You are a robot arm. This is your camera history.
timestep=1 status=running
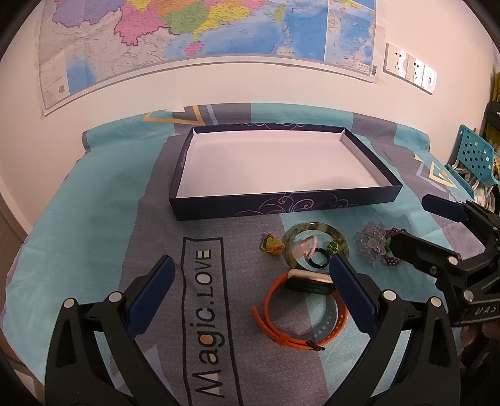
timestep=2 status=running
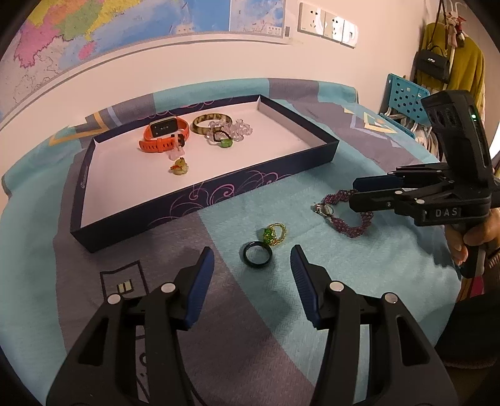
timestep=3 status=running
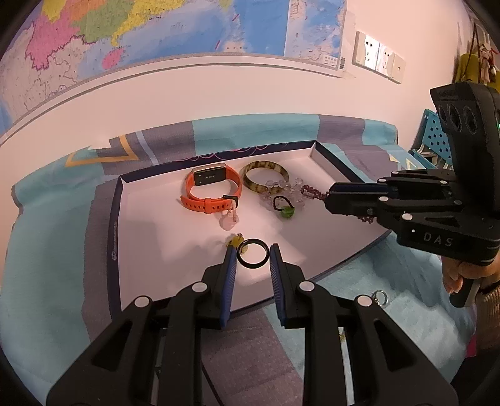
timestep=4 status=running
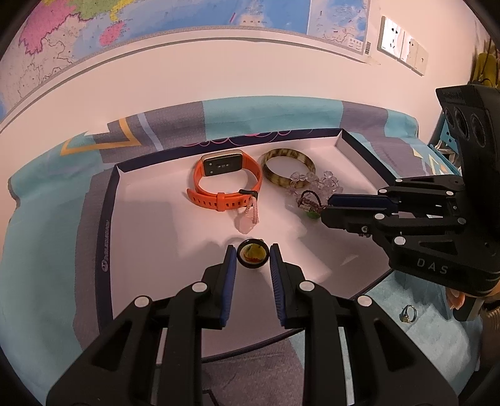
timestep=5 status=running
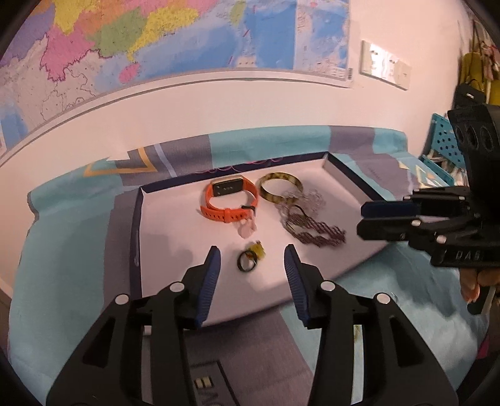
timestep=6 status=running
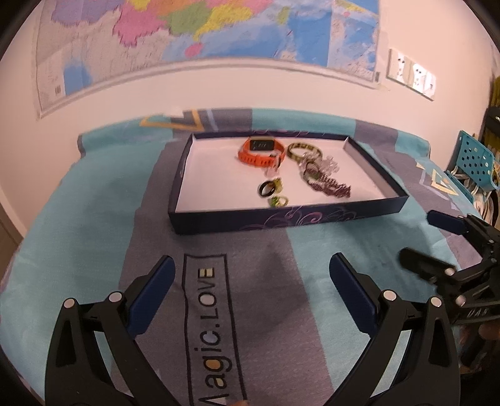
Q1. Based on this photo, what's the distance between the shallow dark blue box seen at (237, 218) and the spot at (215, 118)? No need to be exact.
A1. roughly 0.27 m

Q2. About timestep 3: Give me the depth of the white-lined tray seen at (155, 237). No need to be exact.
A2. roughly 0.18 m

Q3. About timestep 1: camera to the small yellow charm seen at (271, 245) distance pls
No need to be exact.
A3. roughly 0.17 m

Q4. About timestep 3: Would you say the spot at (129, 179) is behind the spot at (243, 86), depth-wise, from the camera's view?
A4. no

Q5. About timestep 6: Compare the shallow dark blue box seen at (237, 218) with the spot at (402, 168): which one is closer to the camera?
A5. the shallow dark blue box seen at (237, 218)

